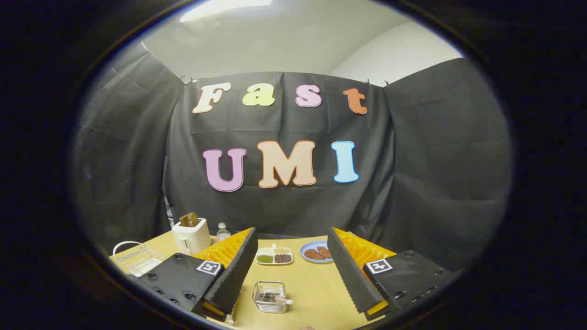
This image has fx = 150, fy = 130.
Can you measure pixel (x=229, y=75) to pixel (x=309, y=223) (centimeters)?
149.3cm.
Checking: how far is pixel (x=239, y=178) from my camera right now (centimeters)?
88.3cm.
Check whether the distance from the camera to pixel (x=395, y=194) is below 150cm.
Yes.
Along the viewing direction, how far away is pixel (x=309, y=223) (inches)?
34.7in.
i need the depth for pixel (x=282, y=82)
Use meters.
1.023m.
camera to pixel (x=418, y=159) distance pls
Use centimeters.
76.6cm.
